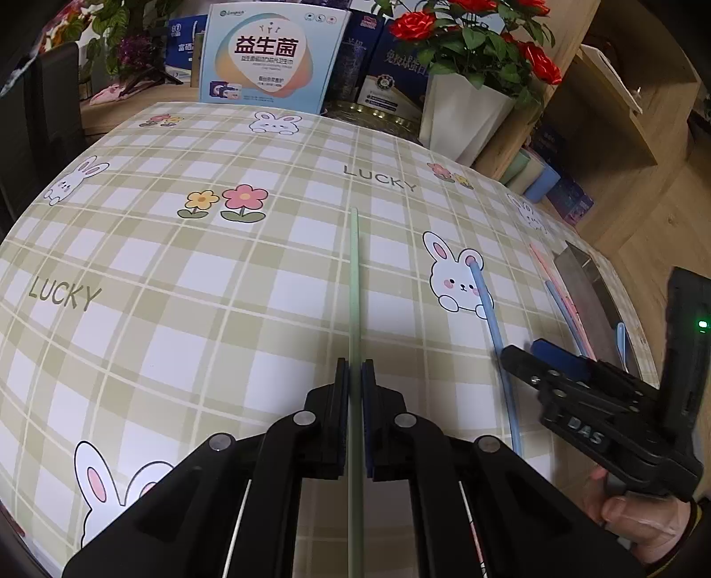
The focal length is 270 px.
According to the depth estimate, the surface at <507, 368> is 17 centimeters from the camera.
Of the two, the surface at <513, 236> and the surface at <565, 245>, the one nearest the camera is the surface at <513, 236>.
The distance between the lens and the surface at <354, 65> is 46 centimeters.
